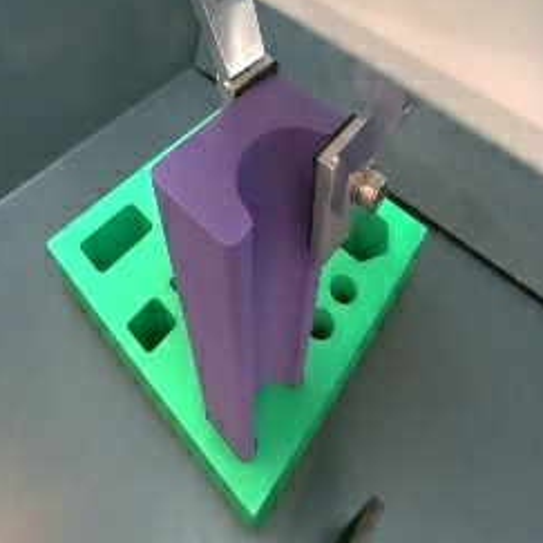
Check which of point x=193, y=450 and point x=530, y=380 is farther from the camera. Point x=530, y=380 sits farther back.
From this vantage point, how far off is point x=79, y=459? About 251 millimeters.
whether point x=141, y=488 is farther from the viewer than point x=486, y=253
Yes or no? no
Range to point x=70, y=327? Its depth is about 301 millimeters.
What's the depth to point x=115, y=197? That's 306 millimeters.
